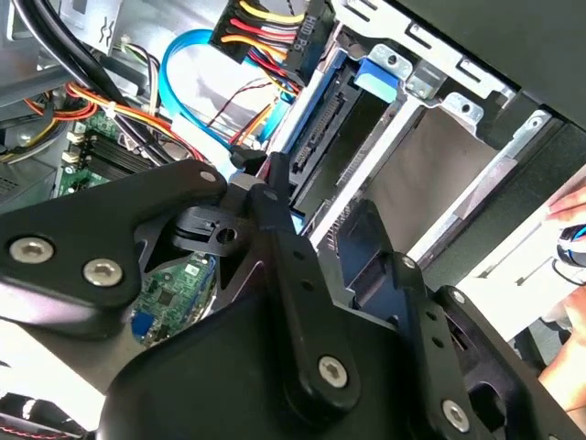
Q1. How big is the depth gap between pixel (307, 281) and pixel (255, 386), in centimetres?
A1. About 2.1 centimeters.

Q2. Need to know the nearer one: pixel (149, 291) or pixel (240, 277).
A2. Pixel (240, 277).

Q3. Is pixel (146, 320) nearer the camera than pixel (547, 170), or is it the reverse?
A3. Pixel (547, 170).

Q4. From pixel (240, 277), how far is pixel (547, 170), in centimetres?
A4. About 12.3 centimeters.

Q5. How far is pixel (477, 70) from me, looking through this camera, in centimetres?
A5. About 12.5 centimeters.

